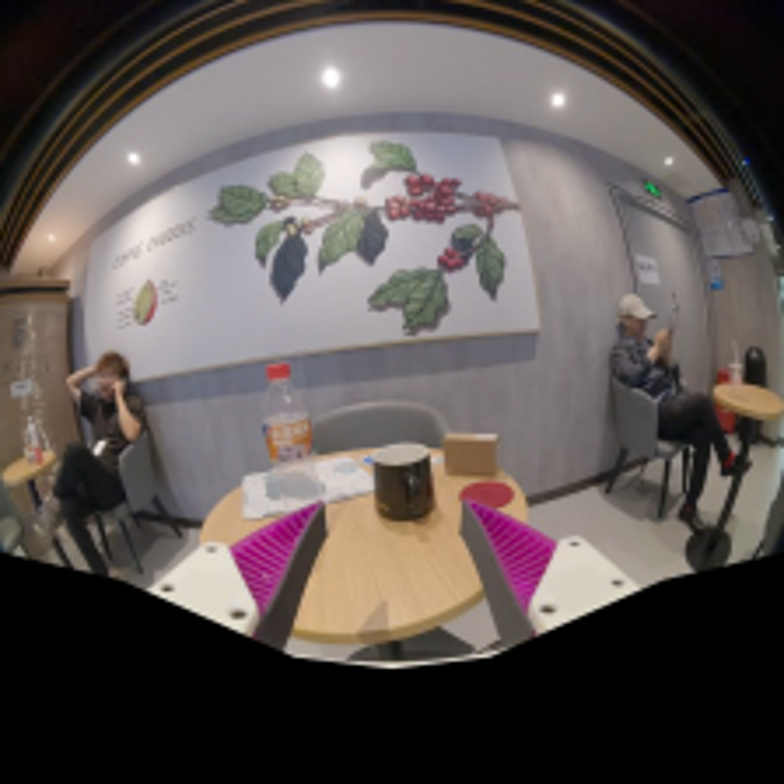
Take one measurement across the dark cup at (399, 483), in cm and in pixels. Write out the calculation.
True size ≈ 8.2 cm
Endpoints: (376, 483), (432, 483)
Apparent size = 432 − 376 = 56 px
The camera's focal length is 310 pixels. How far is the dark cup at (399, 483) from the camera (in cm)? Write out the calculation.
Distance from the camera = focal length × true size / apparent size = 310 × 8.2 / 56 = 45.4 cm
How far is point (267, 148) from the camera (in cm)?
120.1
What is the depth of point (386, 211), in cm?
132.1
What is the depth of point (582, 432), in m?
1.609
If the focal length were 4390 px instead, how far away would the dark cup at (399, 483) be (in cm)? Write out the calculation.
Distance from the camera = focal length × true size / apparent size = 4390 × 8.2 / 56 = 642.8 cm
